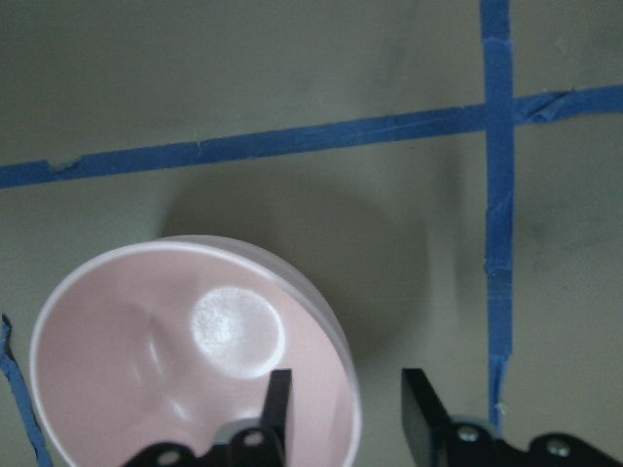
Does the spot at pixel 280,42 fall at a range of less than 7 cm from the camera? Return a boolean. False
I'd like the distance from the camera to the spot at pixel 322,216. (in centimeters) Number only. 18.8
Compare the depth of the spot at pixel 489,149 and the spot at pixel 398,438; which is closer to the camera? spot at pixel 489,149
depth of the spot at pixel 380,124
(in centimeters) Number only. 17.4
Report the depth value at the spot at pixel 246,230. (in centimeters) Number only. 19.4
